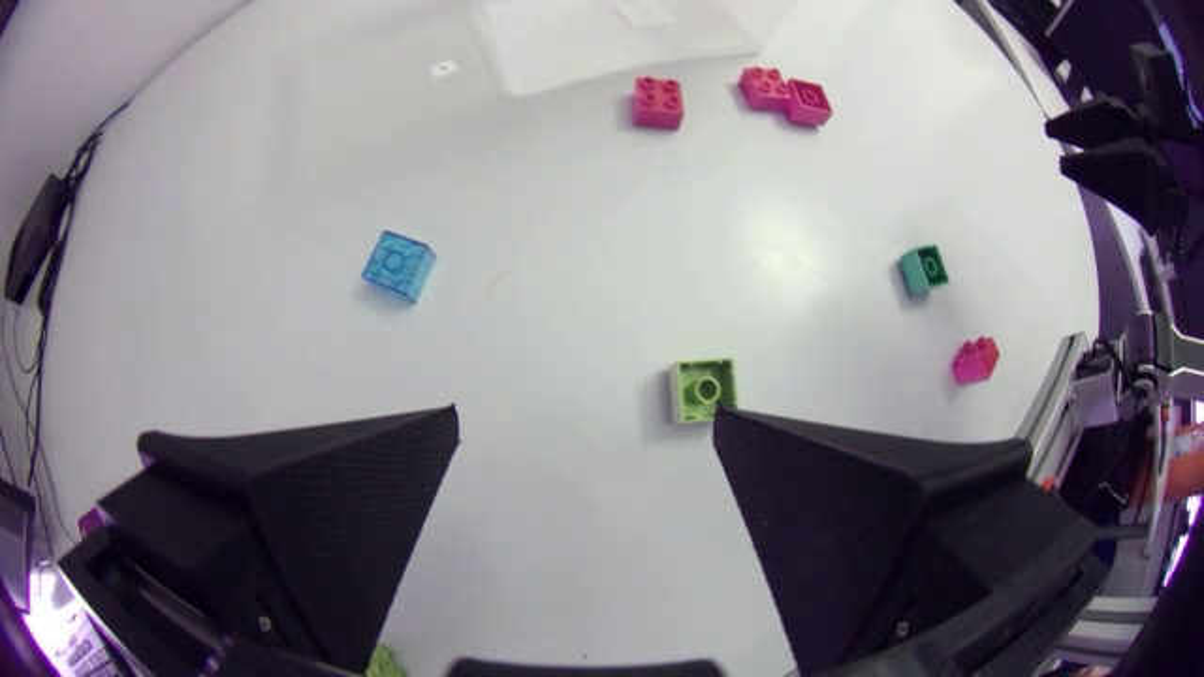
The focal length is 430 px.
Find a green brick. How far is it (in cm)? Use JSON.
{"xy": [704, 377], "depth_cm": 20.8}
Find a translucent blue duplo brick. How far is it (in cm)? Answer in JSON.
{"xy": [403, 256], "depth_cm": 22.3}
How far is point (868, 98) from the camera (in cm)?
30.3
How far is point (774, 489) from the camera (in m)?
0.075
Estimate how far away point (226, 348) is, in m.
0.220
